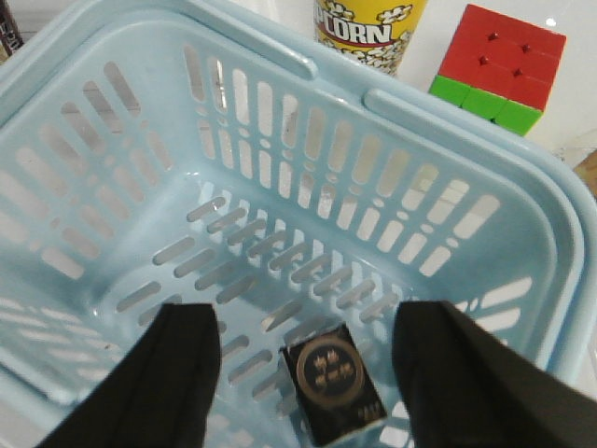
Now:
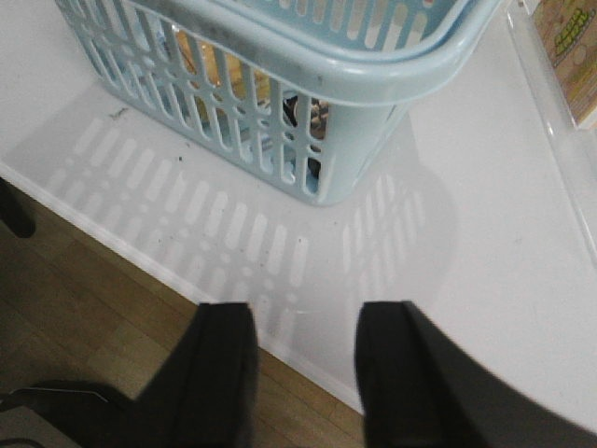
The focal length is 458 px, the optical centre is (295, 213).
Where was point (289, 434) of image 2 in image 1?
out of view
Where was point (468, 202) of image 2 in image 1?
out of view
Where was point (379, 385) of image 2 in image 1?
on the gripper
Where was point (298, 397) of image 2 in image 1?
out of view
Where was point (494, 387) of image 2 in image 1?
on the gripper
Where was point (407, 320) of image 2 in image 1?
on the gripper
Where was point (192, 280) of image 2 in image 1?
out of view
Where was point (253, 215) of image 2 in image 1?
out of view
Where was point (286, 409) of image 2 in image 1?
out of view
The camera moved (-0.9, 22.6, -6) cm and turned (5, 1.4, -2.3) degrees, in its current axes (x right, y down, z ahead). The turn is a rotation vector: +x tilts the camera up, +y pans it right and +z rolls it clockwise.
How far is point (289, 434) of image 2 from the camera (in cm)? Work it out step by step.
Same point in image 1: out of view, so can't triangulate
Depth by eye ~ 101.3 cm
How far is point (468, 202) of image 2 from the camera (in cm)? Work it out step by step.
Same point in image 1: out of view, so can't triangulate
Depth by eye ~ 39.3 cm
